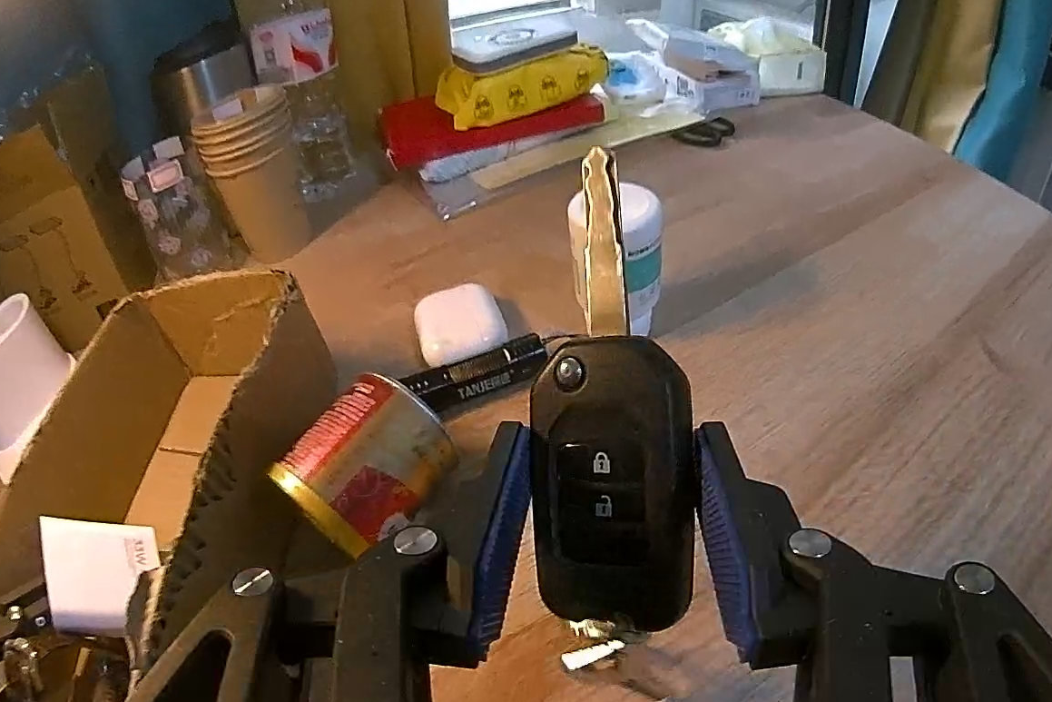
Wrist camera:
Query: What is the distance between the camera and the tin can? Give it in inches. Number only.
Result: 7.0
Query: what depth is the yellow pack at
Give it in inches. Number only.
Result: 16.4
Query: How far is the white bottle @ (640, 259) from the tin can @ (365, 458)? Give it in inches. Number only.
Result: 5.6
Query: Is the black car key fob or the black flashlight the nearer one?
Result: black car key fob
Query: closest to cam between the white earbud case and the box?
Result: box
